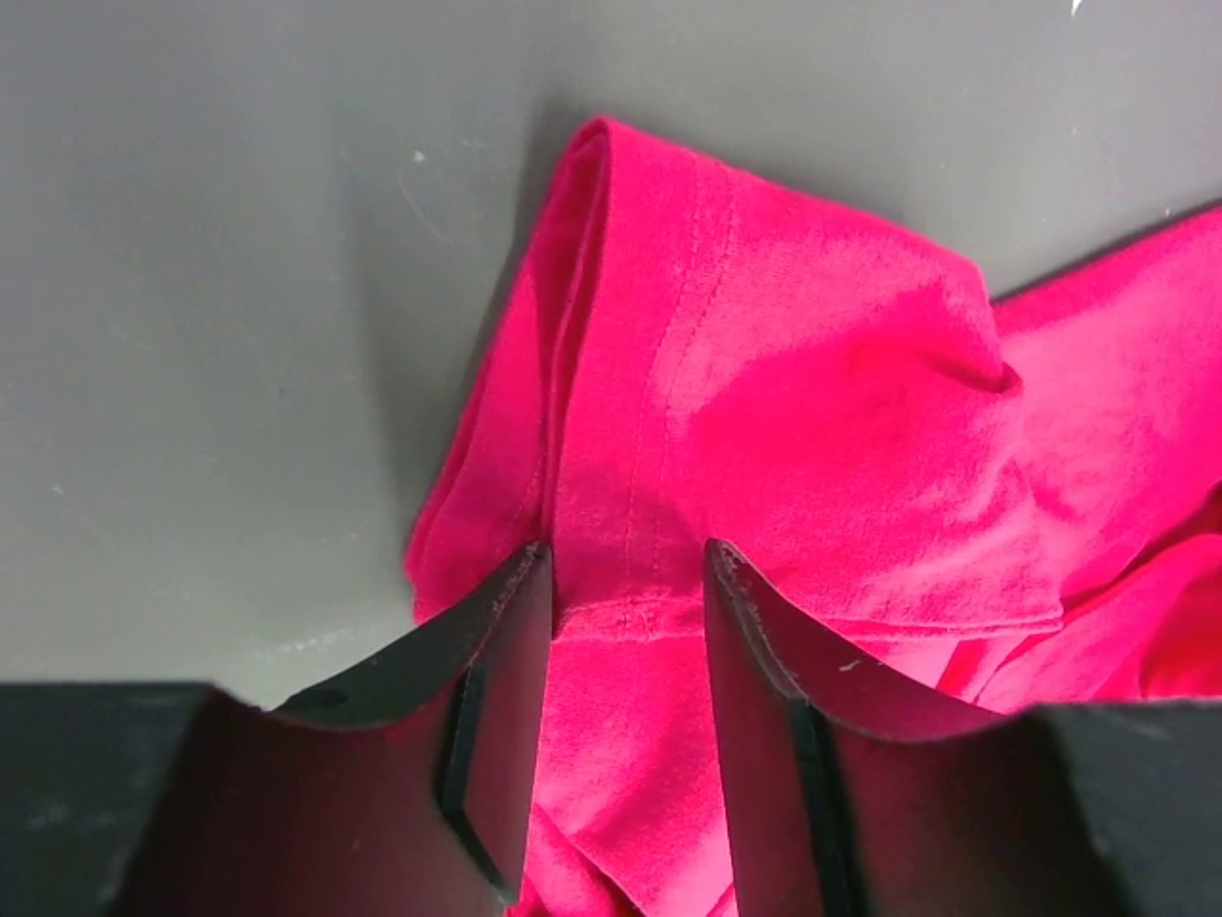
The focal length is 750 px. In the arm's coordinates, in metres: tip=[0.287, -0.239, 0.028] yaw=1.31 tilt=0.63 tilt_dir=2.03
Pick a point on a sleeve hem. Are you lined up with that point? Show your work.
Sleeve hem: at (631, 612)
Where the gripper would land if lowered straight down: (625, 555)
Offset right in the picture ≈ -0.003 m
Offset up in the picture ≈ -0.008 m
Picture right, in the arm's axes = (cos(yaw), sin(yaw)) = (cos(1.31), sin(1.31)) = (0.258, 0.966)
Picture up, in the arm's axes = (-sin(yaw), cos(yaw)) = (-0.966, 0.258)
Move = offset right · picture right + offset up · picture up = -0.003 · (0.258, 0.966) + (-0.008) · (-0.966, 0.258) = (0.007, -0.005) m
Target = tip + move = (0.287, -0.239) + (0.007, -0.005) = (0.294, -0.244) m
Length of the move = √(0.007² + (-0.005)²) = 0.009 m
Lined up (within 0.02 m)? 0.009 < 0.02, so yes
